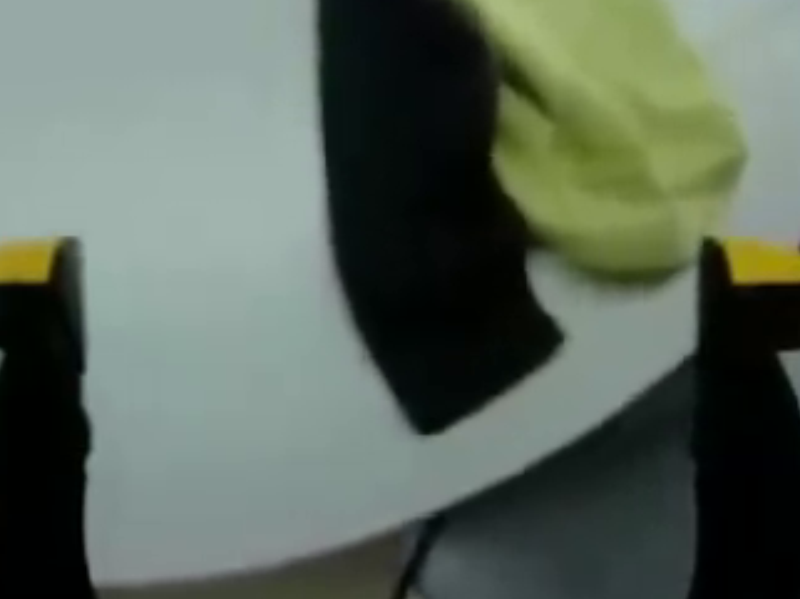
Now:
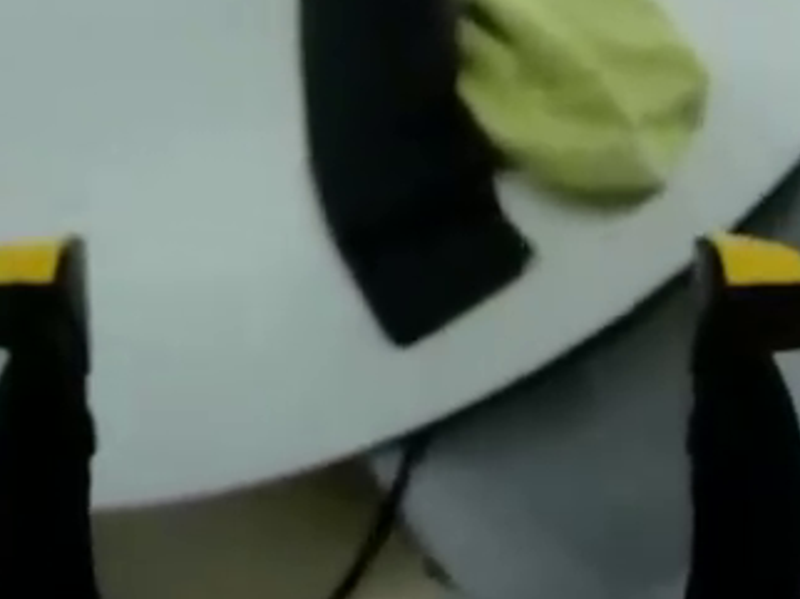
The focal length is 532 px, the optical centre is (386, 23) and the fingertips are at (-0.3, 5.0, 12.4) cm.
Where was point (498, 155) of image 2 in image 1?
[529, 231]
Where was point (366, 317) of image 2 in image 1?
[387, 402]
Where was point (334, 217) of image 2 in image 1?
[351, 286]
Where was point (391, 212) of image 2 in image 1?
[413, 282]
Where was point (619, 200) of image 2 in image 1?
[651, 277]
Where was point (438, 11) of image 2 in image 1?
[468, 65]
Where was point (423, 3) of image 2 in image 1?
[448, 48]
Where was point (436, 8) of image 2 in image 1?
[465, 61]
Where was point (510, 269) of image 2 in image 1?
[539, 355]
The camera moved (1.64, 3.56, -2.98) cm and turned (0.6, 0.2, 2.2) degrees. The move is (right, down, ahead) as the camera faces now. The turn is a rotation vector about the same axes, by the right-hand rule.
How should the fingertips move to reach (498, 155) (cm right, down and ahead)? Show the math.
Match in image 1: (529, 231)
Lens distortion: too large to triangulate
Depth: about 28.5 cm
Right of the camera: about 6.2 cm
Down from the camera: about 7.3 cm
From the fingertips = (right, down, depth) - fingertips = (6.2, 7.3, 28.5) - (-0.3, 5.0, 12.4) = (6.5, 2.3, 16.1) cm
Between the fingers? no
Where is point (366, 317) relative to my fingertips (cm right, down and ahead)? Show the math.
Match in image 1: (387, 402)
Lens distortion: too large to triangulate
Depth: about 22.2 cm
Right of the camera: about -0.9 cm
Down from the camera: about 13.8 cm
From the fingertips = (right, down, depth) - fingertips = (-0.9, 13.8, 22.2) - (-0.3, 5.0, 12.4) = (-0.6, 8.8, 9.8) cm
Between the fingers? no
